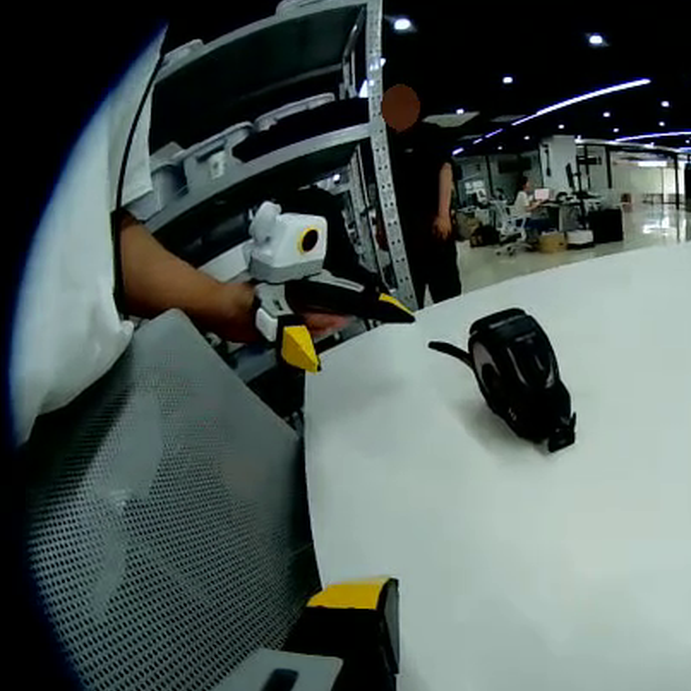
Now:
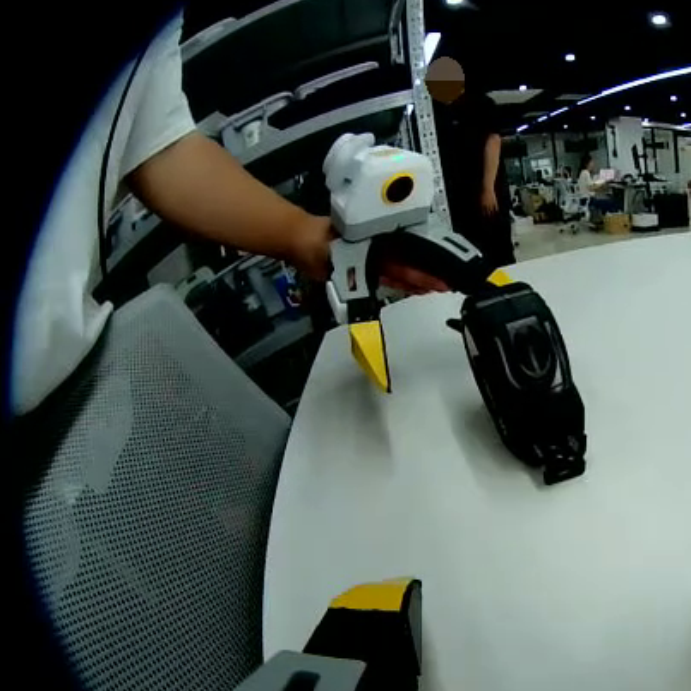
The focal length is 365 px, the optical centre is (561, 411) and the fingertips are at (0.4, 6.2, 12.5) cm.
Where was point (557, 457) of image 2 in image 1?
[556, 431]
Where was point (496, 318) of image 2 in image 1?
[505, 335]
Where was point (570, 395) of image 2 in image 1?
[558, 388]
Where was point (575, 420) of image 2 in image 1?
[564, 406]
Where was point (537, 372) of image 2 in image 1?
[542, 372]
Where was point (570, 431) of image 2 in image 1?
[561, 413]
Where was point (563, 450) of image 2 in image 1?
[559, 426]
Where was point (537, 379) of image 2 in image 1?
[541, 377]
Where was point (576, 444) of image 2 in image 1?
[568, 421]
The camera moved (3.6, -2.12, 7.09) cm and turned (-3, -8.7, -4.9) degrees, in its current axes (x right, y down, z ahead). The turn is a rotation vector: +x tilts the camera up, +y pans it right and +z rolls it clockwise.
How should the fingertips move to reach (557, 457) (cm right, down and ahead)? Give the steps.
Same point in image 1: (556, 431)
Lens distortion: small
With the camera's turn undone = (556, 431) rotated by (3, 8.7, 4.9) degrees = (611, 414)
Shift in x = 611 - 557 = 54 px
Pixels from centre = 611 - 561 = 50 px
Depth = (focal length * move right - pixels from centre * move ahead) / shift = (365 * 3.6 - 50 * 7.09) / 54 = (1314 - 354.5) / 54 = 959.5 / 54 = 17.8 cm
Right of the camera = (x - centre x) * depth / focal length = (557 - 561) * 17.8 / 365 = -0.2 cm
Down from the camera = (y - centre y) * depth / focal length = (457 - 411) * 17.8 / 365 = 2.2 cm
Offset = (right, down, depth) - fingertips = (-0.2, 2.2, 17.8) - (0.4, 6.2, 12.5) = (-0.6, -4.0, 5.3) cm
Would the fingertips close on that exact spot? no
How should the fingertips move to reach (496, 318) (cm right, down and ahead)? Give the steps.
Same point in image 1: (505, 335)
Lens distortion: small
With the camera's turn undone = (505, 335) rotated by (3, 8.7, 4.9) degrees = (568, 314)
Shift in x = 568 - 496 = 72 px
Pixels from centre = 568 - 561 = 7 px
Depth = (focal length * move right - pixels from centre * move ahead) / shift = (365 * 3.6 - 7 * 7.09) / 72 = (1314 - 49.63) / 72 = 1264.37 / 72 = 17.6 cm
Right of the camera: about -3.2 cm
Down from the camera: about -4.7 cm
Offset = (right, down, depth) - fingertips = (-3.2, -4.7, 17.6) - (0.4, 6.2, 12.5) = (-3.6, -10.9, 5.1) cm
Would the fingertips close on that exact spot? no
